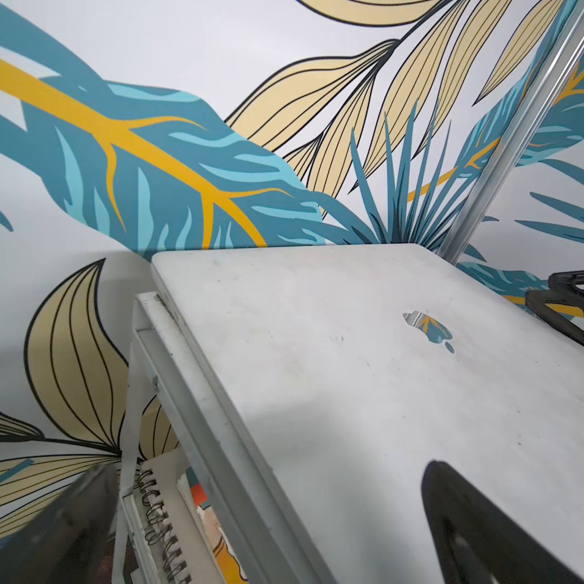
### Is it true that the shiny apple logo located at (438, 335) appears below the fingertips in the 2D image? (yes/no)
No

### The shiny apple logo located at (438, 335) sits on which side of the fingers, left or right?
Right

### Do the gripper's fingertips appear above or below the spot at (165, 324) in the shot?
Below

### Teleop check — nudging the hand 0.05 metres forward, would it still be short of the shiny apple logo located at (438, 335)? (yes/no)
Yes

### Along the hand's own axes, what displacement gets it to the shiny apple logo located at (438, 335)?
Right 0.116 metres, down 0.037 metres, forward 0.122 metres

